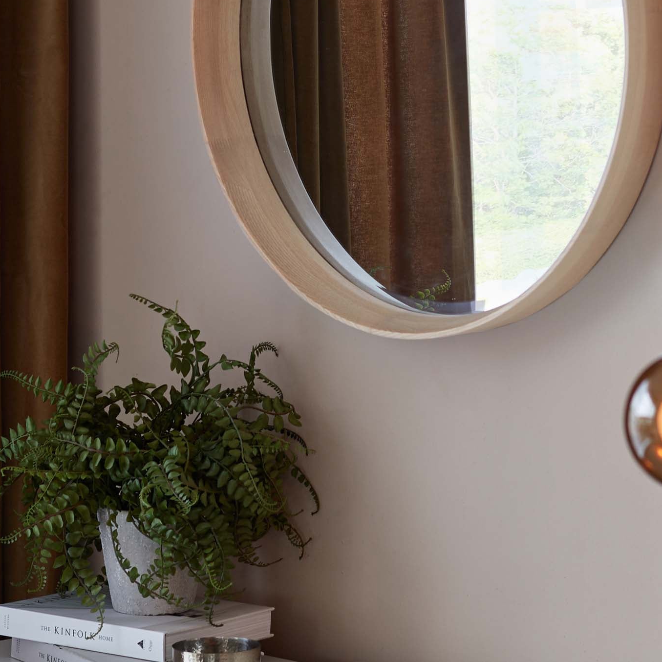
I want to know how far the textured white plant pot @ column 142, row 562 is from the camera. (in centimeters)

approx. 202.3cm

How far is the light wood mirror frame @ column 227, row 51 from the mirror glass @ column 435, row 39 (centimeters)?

approx. 30.9cm

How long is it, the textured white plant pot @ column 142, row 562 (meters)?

approx. 0.145m

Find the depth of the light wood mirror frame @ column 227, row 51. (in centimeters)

approx. 218.5cm

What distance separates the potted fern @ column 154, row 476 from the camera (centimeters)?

approx. 194.8cm

